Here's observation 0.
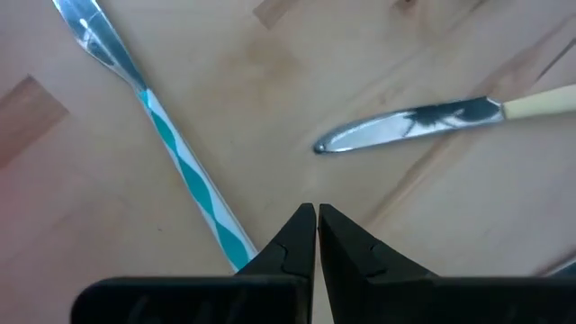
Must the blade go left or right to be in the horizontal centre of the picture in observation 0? left
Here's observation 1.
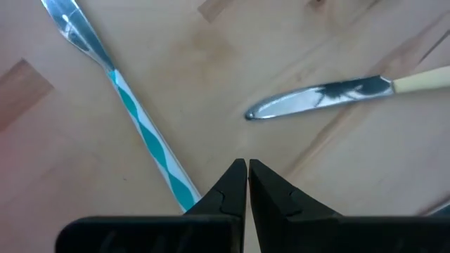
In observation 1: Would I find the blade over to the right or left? right
